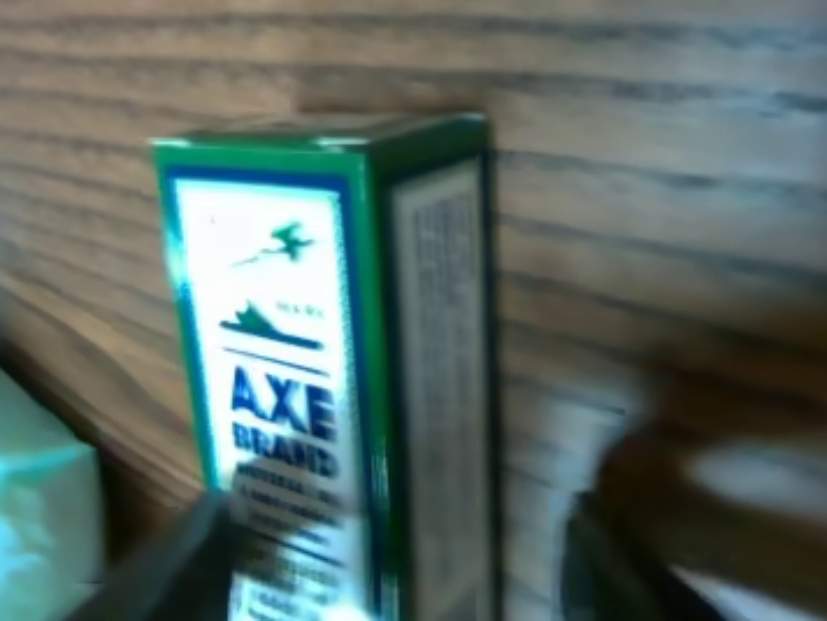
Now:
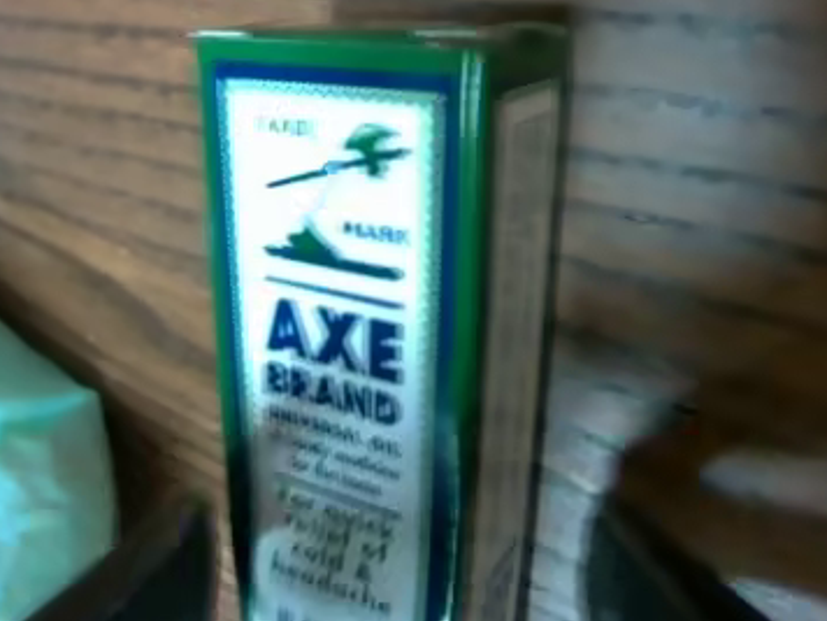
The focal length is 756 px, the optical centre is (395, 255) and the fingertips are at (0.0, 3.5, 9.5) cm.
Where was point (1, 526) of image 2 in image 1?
out of view
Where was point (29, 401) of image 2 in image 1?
[29, 455]
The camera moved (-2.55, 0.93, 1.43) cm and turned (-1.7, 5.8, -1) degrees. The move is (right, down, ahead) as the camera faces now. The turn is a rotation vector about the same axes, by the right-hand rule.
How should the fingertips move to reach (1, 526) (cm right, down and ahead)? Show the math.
In image 1: out of view, so can't triangulate
Depth ≈ 10.8 cm
Right of the camera = (x − centre x) × depth / focal length = (1 − 395) × 10.8 / 756 = -5.6 cm
Down from the camera = (y − centre y) × depth / focal length = (526 − 255) × 10.8 / 756 = 3.9 cm
Offset = (right, down, depth) − fingertips = (-5.6, 3.9, 10.8) − (0.0, 3.5, 9.5) = (-5.6, 0.4, 1.3) cm
If I closed now, would that point be between the fingertips? no
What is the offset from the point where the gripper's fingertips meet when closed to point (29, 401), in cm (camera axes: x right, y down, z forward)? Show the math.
In image 1: (29, 455)
Lens distortion: small
With the camera's turn undone = (29, 455) rotated by (1.7, -5.8, 1) degrees = (-71, 434)
Disparity in x = -71 − 29 = -100 px
Pixels from centre = -71 − 395 = -466 px
Depth = (focal length × move right − pixels from centre × move ahead) / disparity = (756 × (-2.55) − (-466) × 1.43) / (-100) = (-1927.8 − (-666.38)) / (-100) = -1261.42 / (-100) = 12.6 cm
Right of the camera = (x − centre x) × depth / focal length = (29 − 395) × 12.6 / 756 = -6.1 cm
Down from the camera = (y − centre y) × depth / focal length = (401 − 255) × 12.6 / 756 = 2.4 cm
Offset = (right, down, depth) − fingertips = (-6.1, 2.4, 12.6) − (0.0, 3.5, 9.5) = (-6.1, -1.1, 3.1) cm
If I closed now, would that point be between the fingertips? no
